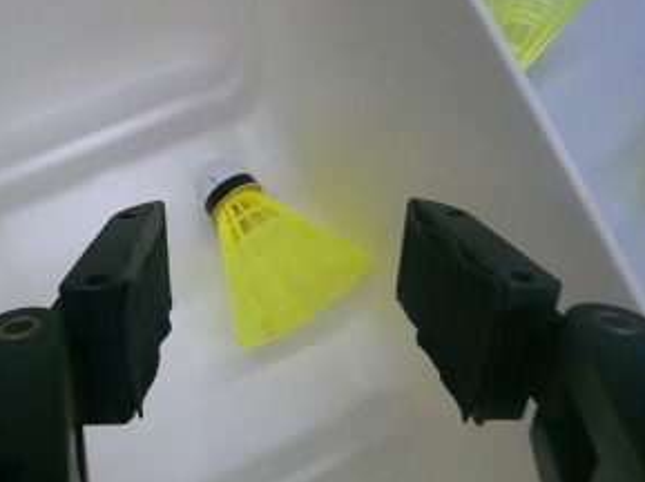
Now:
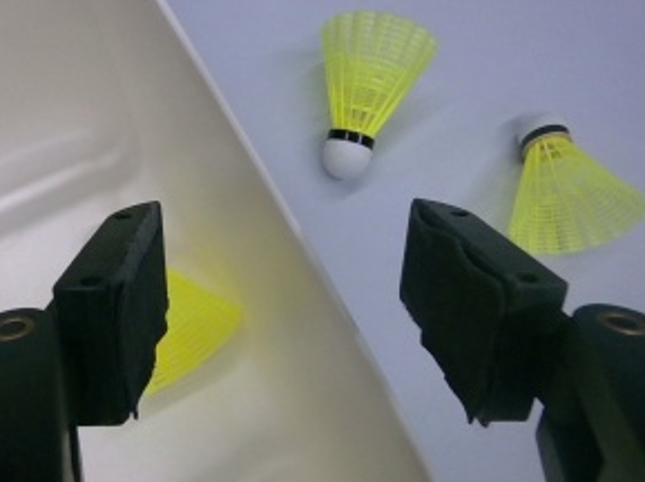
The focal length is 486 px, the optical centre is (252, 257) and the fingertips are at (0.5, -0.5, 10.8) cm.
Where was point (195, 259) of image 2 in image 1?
[320, 199]
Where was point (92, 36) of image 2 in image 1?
out of view
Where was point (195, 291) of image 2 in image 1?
[323, 236]
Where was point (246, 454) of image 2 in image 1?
[356, 416]
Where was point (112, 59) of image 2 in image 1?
out of view
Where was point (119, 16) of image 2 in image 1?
out of view
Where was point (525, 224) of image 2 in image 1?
out of view
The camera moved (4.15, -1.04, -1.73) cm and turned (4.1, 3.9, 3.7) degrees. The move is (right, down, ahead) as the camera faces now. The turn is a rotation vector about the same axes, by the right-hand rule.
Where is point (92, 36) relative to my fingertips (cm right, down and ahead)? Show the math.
Same point in image 1: out of view, so can't triangulate
Estimated depth: about 20.1 cm
Right of the camera = (x - centre x) * depth / focal length = (92 - 252) * 20.1 / 486 = -6.6 cm
Down from the camera = (y - centre y) * depth / focal length = (36 - 257) * 20.1 / 486 = -9.1 cm
From the fingertips = (right, down, depth) - fingertips = (-6.6, -9.1, 20.1) - (0.5, -0.5, 10.8) = (-7.1, -8.6, 9.3) cm
Between the fingers? no
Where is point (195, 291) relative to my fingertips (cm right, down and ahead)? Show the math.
Same point in image 1: (323, 236)
Lens distortion: small
Corrected for the turn = (323, 236) rotated by (-4.1, -3.9, -3.7) degrees = (289, 267)
Shift in x = 289 - 195 = 94 px
Pixels from centre = 289 - 252 = 37 px
Depth = (focal length * move right - pixels from centre * move ahead) / shift = (486 * 4.15 - 37 * (-1.73)) / 94 = (2016.9 - (-64.01)) / 94 = 2080.91 / 94 = 22.1 cm
Right of the camera = (x - centre x) * depth / focal length = (195 - 252) * 22.1 / 486 = -2.6 cm
Down from the camera = (y - centre y) * depth / focal length = (291 - 257) * 22.1 / 486 = 1.5 cm
From the fingertips = (right, down, depth) - fingertips = (-2.6, 1.5, 22.1) - (0.5, -0.5, 10.8) = (-3.1, 2.0, 11.3) cm
Between the fingers? no
